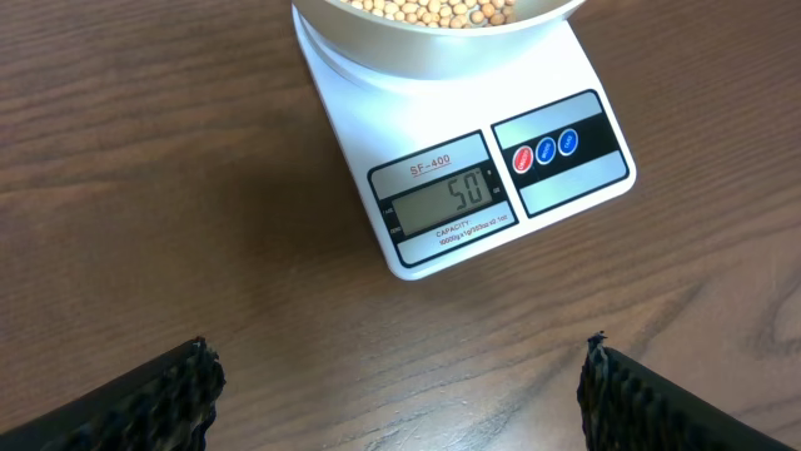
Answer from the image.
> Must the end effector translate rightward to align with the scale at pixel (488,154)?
Yes.
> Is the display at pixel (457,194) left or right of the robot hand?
Right.
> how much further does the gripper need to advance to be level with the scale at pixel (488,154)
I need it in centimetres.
14.5 cm.
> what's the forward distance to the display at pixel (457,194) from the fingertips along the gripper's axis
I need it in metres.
0.131 m.
